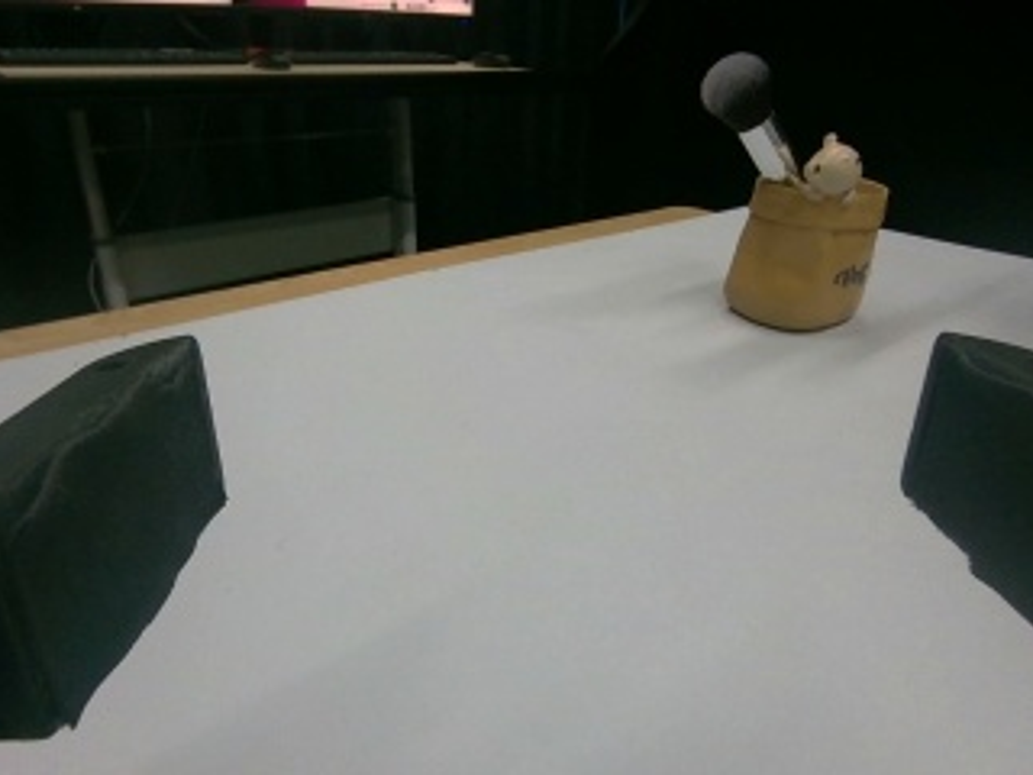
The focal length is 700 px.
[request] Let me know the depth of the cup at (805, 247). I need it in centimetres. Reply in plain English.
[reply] The cup at (805, 247) is at a depth of 38.5 centimetres.
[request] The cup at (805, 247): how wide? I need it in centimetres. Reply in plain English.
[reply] A grasp on the cup at (805, 247) requires a jaw opening of about 7.3 centimetres.
